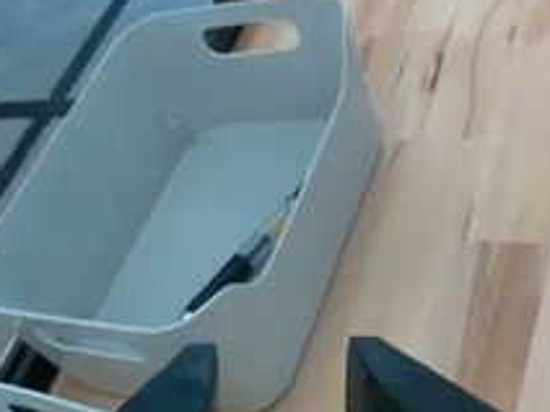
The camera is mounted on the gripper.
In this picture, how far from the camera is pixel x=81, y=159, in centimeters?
43.3 cm

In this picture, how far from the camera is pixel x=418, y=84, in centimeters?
46.7 cm

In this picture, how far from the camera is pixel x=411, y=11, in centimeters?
51.3 cm

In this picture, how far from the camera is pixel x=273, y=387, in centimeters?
35.8 cm

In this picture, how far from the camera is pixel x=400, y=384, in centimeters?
9.2 cm

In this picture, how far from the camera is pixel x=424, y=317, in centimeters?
36.5 cm

